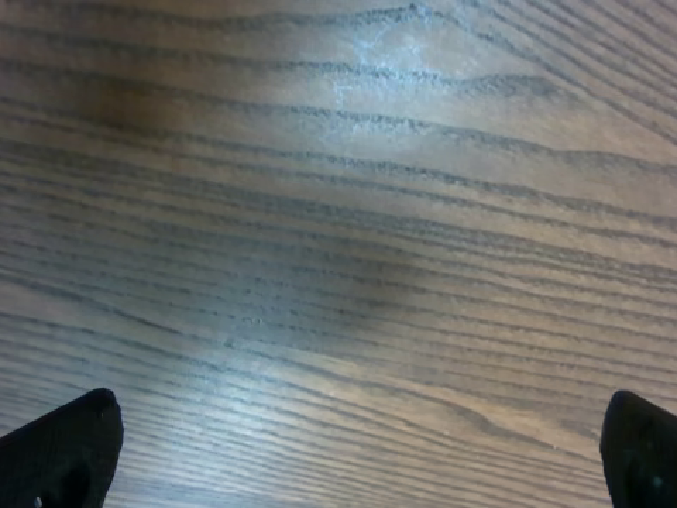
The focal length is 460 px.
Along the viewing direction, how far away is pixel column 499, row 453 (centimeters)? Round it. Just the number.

21

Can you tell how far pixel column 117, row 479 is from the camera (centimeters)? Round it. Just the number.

9

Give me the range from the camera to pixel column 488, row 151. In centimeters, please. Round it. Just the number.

15

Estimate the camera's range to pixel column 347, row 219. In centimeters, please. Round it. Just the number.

15

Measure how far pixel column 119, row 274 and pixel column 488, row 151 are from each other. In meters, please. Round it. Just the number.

0.13

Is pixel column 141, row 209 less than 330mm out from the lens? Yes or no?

Yes

